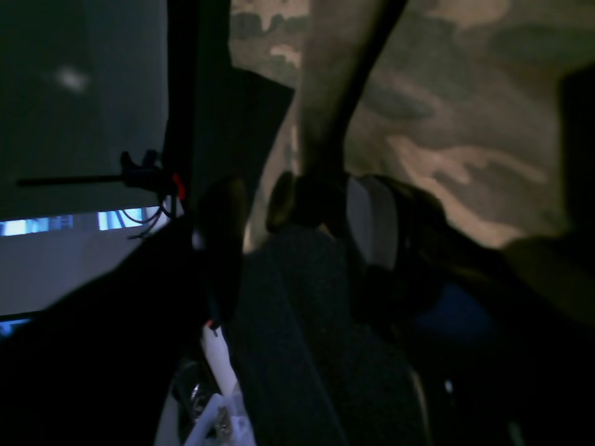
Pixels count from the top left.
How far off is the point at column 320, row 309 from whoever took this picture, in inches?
7.4 inches.

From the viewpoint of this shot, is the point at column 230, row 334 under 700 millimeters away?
Yes.

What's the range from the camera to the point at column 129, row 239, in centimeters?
207.6 centimeters.

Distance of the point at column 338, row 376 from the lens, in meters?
0.177 meters.

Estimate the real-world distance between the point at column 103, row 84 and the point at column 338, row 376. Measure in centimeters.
57.6 centimeters.

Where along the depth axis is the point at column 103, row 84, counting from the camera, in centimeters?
54.1 centimeters.

